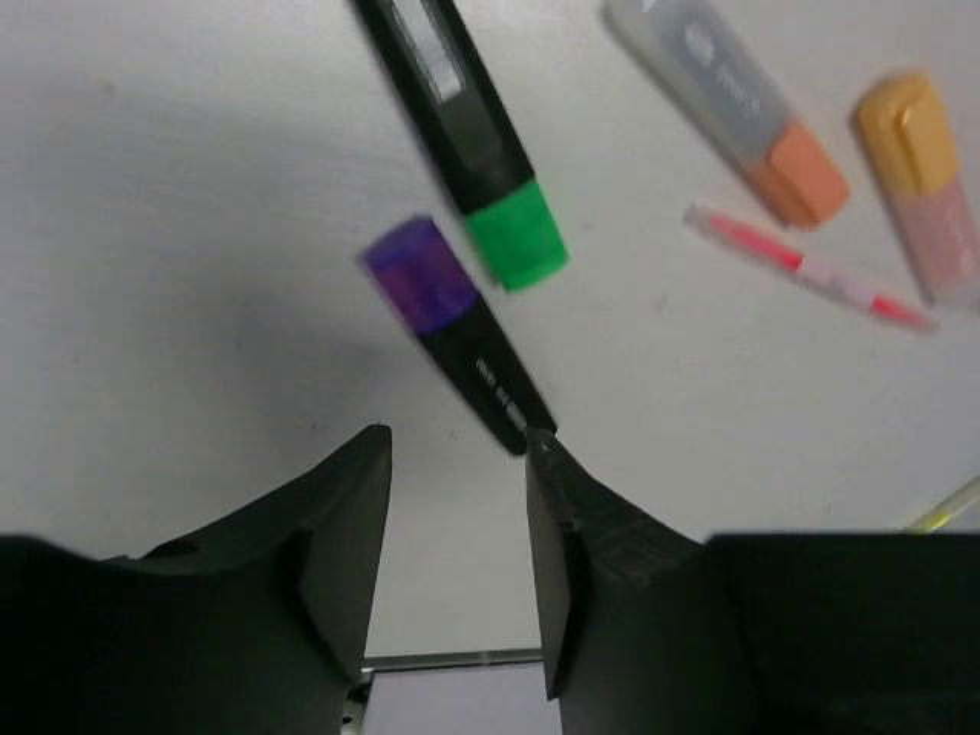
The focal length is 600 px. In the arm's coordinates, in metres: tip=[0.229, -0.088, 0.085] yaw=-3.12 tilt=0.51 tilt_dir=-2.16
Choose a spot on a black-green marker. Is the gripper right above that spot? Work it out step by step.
Black-green marker: at (466, 140)
Where the gripper would land: (399, 326)
Error right in the image ≈ 0.021 m
Error up in the image ≈ 0.064 m
Image right, in the arm's axes = (cos(yaw), sin(yaw)) = (cos(-3.12), sin(-3.12)) = (-1.000, -0.022)
Image up, in the arm's axes = (-sin(yaw), cos(yaw)) = (0.022, -1.000)
Move = error right * image right + error up * image up = 0.021 * (-1.000, -0.022) + 0.064 * (0.022, -1.000) = (-0.020, -0.064) m
Goal = tip + move = (0.229, -0.088) + (-0.020, -0.064) = (0.209, -0.152) m
Length of the move = sqrt((-0.020)^2 + (-0.064)^2) = 0.067 m
Lined up (within 0.02 m)? 0.067 >= 0.02, so no
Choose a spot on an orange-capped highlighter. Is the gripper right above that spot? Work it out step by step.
Orange-capped highlighter: at (737, 106)
Where the gripper would land: (399, 326)
Error right in the image ≈ 0.113 m
Error up in the image ≈ 0.071 m
Image right, in the arm's axes = (cos(yaw), sin(yaw)) = (cos(-3.12), sin(-3.12)) = (-1.000, -0.022)
Image up, in the arm's axes = (-sin(yaw), cos(yaw)) = (0.022, -1.000)
Move = error right * image right + error up * image up = 0.113 * (-1.000, -0.022) + 0.071 * (0.022, -1.000) = (-0.111, -0.073) m
Goal = tip + move = (0.229, -0.088) + (-0.111, -0.073) = (0.118, -0.161) m
Length of the move = sqrt((-0.111)^2 + (-0.073)^2) = 0.133 m
Lined up (within 0.02 m)? 0.133 >= 0.02, so no
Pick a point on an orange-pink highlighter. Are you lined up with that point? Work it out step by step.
Orange-pink highlighter: at (919, 186)
Where the gripper would land: (399, 326)
Error right in the image ≈ 0.200 m
Error up in the image ≈ 0.042 m
Image right, in the arm's axes = (cos(yaw), sin(yaw)) = (cos(-3.12), sin(-3.12)) = (-1.000, -0.022)
Image up, in the arm's axes = (-sin(yaw), cos(yaw)) = (0.022, -1.000)
Move = error right * image right + error up * image up = 0.200 * (-1.000, -0.022) + 0.042 * (0.022, -1.000) = (-0.199, -0.046) m
Goal = tip + move = (0.229, -0.088) + (-0.199, -0.046) = (0.030, -0.134) m
Length of the move = sqrt((-0.199)^2 + (-0.046)^2) = 0.204 m
Lined up (within 0.02 m)? 0.204 >= 0.02, so no
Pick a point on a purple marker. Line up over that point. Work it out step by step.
Purple marker: at (460, 343)
Where the gripper would land: (399, 326)
Error right in the image ≈ 0.018 m
Error up in the image ≈ -0.003 m
Image right, in the arm's axes = (cos(yaw), sin(yaw)) = (cos(-3.12), sin(-3.12)) = (-1.000, -0.022)
Image up, in the arm's axes = (-sin(yaw), cos(yaw)) = (0.022, -1.000)
Move = error right * image right + error up * image up = 0.018 * (-1.000, -0.022) + (-0.003) * (0.022, -1.000) = (-0.018, 0.003) m
Goal = tip + move = (0.229, -0.088) + (-0.018, 0.003) = (0.211, -0.085) m
Length of the move = sqrt((-0.018)^2 + 0.003^2) = 0.018 m
Lined up before moving (within 0.02 m)? 0.018 < 0.02, so yes
